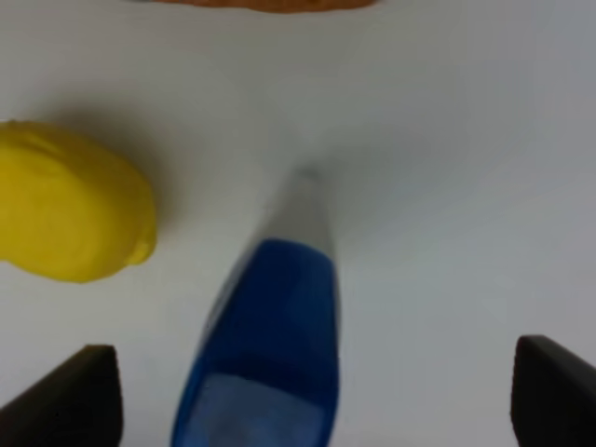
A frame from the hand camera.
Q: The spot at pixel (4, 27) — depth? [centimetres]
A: 27.9 centimetres
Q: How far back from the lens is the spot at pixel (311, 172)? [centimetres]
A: 29.1 centimetres
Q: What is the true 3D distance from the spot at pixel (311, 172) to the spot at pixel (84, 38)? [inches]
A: 5.1 inches
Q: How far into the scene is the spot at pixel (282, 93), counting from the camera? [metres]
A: 0.284 metres
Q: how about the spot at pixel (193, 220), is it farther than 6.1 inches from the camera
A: yes
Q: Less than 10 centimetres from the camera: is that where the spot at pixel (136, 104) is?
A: no
